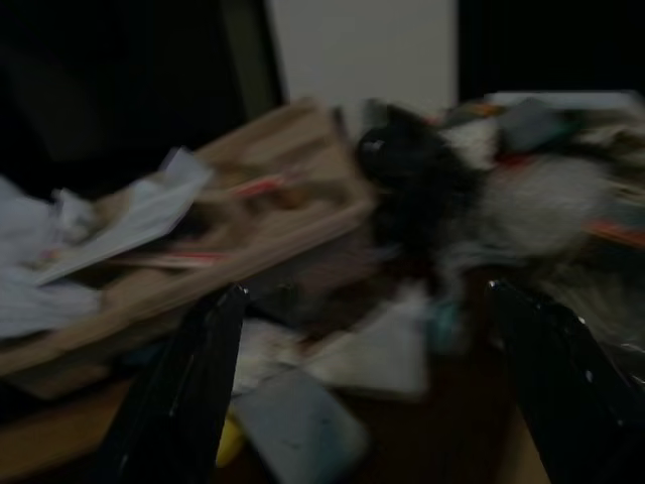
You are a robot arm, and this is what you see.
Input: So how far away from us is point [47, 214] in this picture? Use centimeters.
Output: Roughly 35.8 cm.
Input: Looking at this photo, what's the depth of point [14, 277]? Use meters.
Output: Roughly 0.238 m.
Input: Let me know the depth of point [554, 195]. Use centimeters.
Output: Roughly 33.1 cm.
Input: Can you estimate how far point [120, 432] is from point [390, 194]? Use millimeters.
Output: Roughly 313 mm.
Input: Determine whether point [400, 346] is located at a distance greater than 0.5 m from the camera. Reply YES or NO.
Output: NO.
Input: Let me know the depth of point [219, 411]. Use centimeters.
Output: Roughly 8.3 cm.
